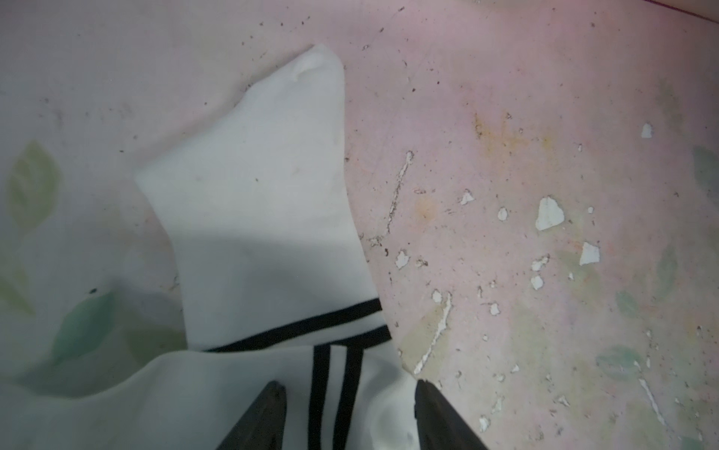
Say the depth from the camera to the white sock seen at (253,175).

10.8 cm

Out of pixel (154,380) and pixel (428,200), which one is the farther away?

pixel (428,200)

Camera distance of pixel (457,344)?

12.5 cm

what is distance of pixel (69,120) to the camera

9.6 cm

